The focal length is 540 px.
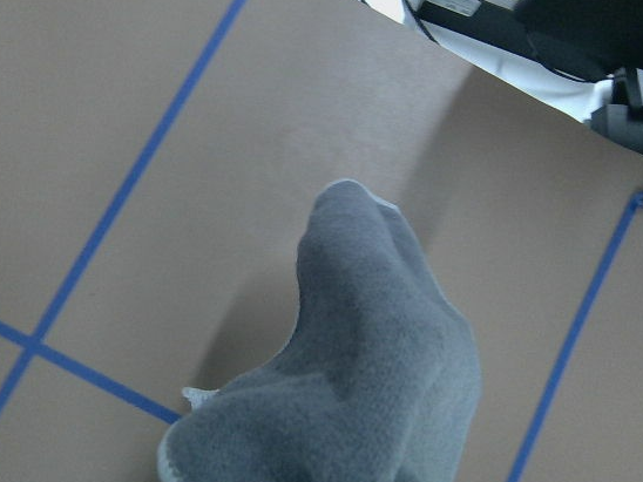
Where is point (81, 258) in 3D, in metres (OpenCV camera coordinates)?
(-0.196, 0.014, 0.437)

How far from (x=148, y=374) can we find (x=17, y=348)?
0.104m

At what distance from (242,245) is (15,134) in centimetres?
20.9

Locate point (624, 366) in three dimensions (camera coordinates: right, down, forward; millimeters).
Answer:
(270, 112, 493)

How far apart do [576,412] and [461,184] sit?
222 mm

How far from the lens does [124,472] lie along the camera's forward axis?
42.3 centimetres

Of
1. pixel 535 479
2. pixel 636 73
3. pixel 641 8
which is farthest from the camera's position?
pixel 636 73

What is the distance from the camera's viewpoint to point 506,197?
49.5 centimetres

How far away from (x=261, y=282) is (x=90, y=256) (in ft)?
0.461

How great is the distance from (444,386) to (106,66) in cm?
40.6

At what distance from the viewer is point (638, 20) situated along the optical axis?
44.6 centimetres

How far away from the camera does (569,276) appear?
19.49 inches

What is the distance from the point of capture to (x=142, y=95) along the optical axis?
1.508ft

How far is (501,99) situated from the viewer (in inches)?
19.84

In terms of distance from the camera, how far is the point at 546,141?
1.659ft

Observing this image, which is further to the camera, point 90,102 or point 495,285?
point 495,285

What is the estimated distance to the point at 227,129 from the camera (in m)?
0.466

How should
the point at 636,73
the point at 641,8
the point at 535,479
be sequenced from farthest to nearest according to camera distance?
the point at 636,73
the point at 535,479
the point at 641,8

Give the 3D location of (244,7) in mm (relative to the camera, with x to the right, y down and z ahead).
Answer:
(-69, -209, 481)

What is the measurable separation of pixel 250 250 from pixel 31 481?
0.807 ft

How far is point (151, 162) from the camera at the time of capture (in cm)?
45.4

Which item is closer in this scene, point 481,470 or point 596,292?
point 481,470

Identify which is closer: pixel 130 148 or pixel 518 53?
pixel 130 148
